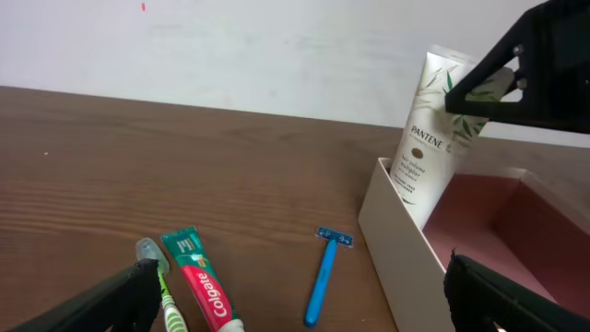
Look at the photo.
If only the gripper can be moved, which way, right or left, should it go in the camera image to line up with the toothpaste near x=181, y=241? left
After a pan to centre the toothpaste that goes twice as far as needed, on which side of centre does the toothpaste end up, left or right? right
